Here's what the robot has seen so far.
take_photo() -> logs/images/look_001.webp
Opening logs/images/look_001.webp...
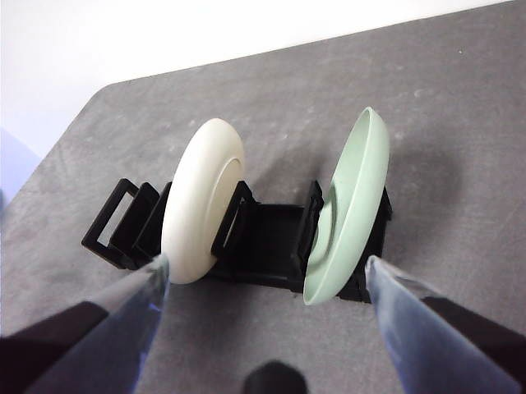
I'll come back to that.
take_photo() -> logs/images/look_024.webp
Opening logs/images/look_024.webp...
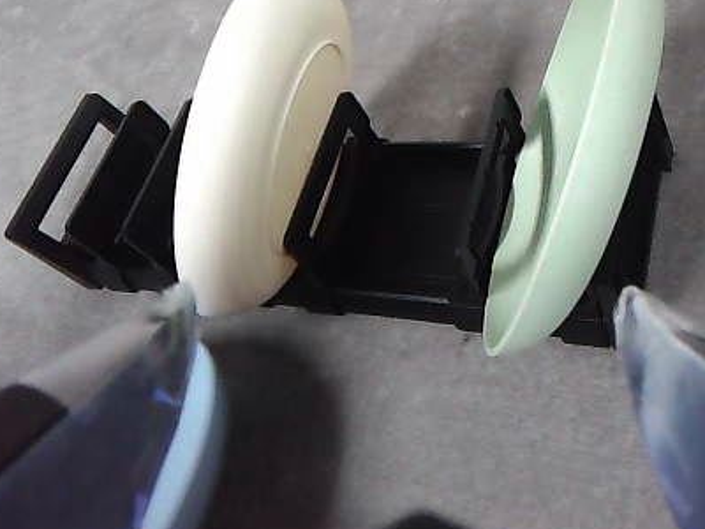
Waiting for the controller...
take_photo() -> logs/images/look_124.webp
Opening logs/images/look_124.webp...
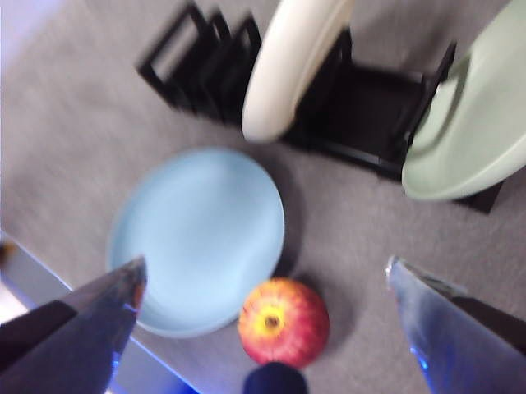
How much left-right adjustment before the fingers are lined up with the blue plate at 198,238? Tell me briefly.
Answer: 0.077 meters to the left to line up with the blue plate at 198,238.
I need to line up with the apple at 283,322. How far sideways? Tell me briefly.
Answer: About 0.012 meters to the right, I think.
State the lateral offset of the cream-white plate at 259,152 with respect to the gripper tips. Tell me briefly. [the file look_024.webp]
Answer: Roughly 0.067 meters to the left.
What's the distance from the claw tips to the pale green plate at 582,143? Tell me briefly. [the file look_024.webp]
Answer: 0.148 meters in a straight line.
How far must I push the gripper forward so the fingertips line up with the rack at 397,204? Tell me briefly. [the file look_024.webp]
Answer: Approx. 0.338 meters.
